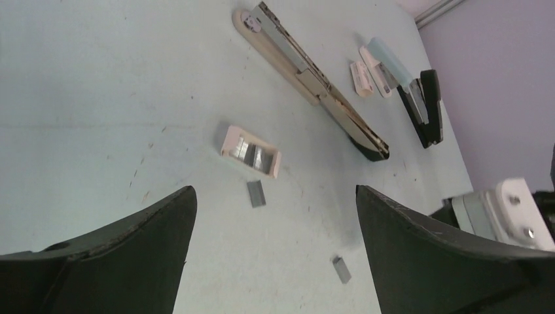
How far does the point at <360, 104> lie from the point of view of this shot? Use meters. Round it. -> ~0.46 m
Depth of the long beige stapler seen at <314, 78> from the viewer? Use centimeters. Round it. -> ~36 cm
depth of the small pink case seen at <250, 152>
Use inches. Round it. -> ~11 in
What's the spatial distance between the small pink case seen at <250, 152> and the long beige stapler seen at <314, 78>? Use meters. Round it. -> ~0.14 m
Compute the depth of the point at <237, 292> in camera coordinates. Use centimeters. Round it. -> ~24 cm
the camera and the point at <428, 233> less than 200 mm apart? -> Yes
